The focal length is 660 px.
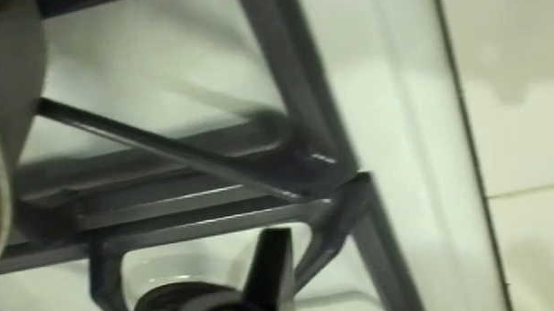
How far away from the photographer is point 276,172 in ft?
0.855

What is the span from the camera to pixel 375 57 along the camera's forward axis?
0.235 metres

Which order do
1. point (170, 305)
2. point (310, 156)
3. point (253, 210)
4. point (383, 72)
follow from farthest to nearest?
point (170, 305) → point (253, 210) → point (310, 156) → point (383, 72)

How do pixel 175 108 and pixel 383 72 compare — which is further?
pixel 175 108

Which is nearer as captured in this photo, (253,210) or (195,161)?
(195,161)

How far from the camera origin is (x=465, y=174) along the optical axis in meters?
0.266

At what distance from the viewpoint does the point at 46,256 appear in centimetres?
33.2

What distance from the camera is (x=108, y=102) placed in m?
0.300

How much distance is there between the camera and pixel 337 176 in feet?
0.880

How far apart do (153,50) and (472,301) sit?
0.194 m

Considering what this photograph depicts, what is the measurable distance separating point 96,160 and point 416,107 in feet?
0.481

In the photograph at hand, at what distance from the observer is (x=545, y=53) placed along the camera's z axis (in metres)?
0.220

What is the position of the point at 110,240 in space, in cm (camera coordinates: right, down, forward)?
(-7.6, 4.0, 31.8)

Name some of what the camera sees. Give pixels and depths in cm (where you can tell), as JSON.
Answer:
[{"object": "stove grate", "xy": [281, 42], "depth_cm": 23.3}, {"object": "pot", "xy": [9, 53]}]

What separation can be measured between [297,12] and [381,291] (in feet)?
0.520

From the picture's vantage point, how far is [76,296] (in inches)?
15.16

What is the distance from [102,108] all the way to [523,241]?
19.4 cm

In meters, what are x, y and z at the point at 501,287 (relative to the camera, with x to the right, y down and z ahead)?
(0.109, 0.064, 0.311)
